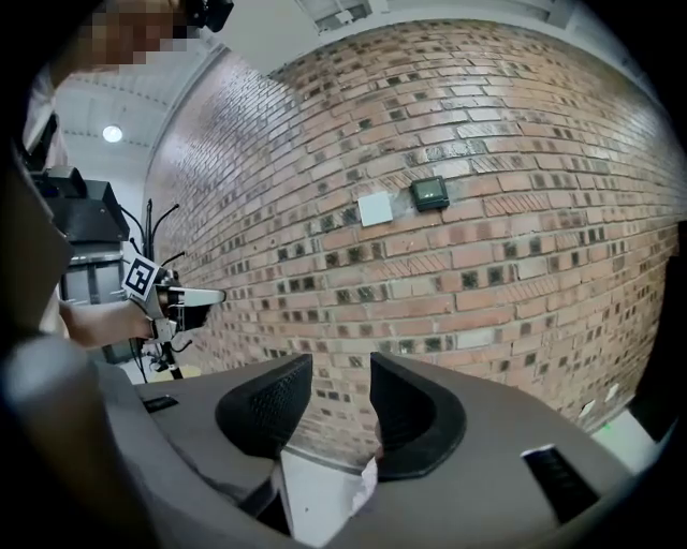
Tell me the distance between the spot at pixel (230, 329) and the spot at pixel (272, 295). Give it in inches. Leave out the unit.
18.6
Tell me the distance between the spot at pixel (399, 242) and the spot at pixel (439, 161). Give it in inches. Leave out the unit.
10.9
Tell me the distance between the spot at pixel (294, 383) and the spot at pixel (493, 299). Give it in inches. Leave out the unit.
21.5
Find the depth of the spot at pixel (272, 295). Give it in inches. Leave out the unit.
25.7
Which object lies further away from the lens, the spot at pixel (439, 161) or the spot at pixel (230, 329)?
spot at pixel (230, 329)
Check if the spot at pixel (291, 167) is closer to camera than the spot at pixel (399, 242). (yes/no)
no
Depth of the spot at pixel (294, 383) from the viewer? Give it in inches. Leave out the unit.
3.2
